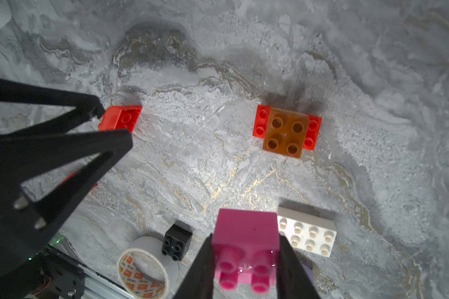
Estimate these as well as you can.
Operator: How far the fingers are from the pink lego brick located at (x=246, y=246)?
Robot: Distance is 1.2 centimeters.
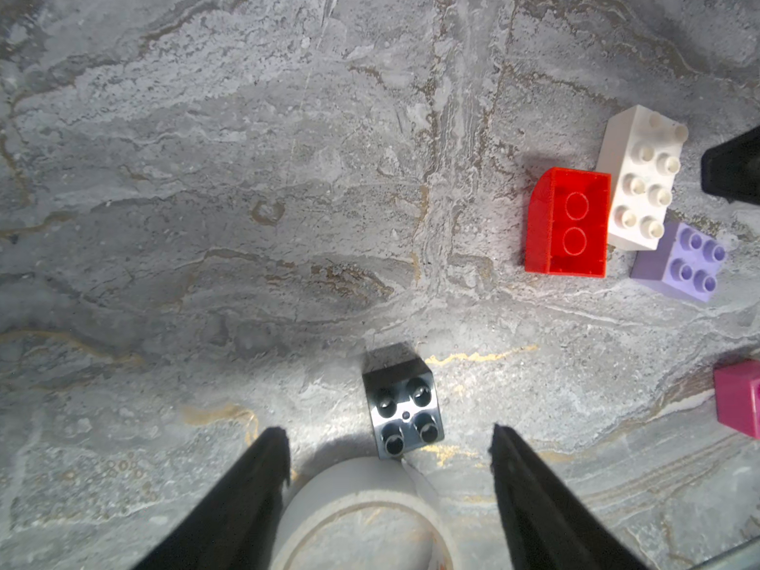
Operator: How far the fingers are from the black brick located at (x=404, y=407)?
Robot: Distance is 5.7 centimeters.
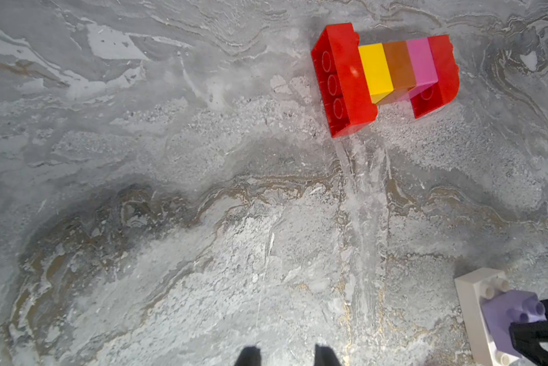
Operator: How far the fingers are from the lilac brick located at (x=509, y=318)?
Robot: Distance is 19.2 centimeters.
